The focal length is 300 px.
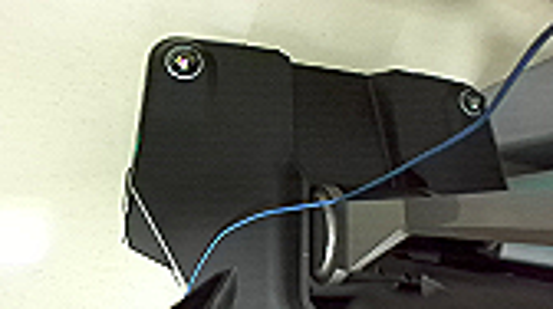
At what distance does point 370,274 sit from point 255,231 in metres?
0.149

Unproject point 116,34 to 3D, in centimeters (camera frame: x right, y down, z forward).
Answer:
(-37.1, -28.1, 69.7)

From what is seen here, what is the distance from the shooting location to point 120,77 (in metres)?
0.684

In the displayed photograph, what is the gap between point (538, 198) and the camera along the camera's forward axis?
18.9 cm

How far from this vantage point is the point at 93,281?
1.972ft

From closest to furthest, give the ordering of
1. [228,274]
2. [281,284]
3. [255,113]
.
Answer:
[228,274] < [281,284] < [255,113]

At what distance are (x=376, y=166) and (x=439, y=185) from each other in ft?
0.364

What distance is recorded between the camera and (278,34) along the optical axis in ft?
2.705

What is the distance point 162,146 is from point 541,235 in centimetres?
39.1

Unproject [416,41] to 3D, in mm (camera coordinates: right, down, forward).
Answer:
(445, -362, 951)

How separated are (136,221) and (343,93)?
0.409 meters

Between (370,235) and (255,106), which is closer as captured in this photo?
(370,235)

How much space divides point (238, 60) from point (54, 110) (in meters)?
0.458

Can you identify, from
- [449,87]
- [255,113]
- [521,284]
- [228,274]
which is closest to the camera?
[228,274]

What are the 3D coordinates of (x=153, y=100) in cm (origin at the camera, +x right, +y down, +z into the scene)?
(-17.2, -7.6, 41.7)

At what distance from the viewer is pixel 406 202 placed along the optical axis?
0.894 feet

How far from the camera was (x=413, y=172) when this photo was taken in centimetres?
50.9

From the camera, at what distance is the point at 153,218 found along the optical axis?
37.3 centimetres

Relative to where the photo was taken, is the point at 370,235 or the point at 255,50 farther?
the point at 255,50

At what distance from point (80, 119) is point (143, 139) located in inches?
14.07

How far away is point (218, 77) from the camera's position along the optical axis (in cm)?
45.2

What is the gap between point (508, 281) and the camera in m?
0.249

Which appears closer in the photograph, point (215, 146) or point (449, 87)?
point (215, 146)
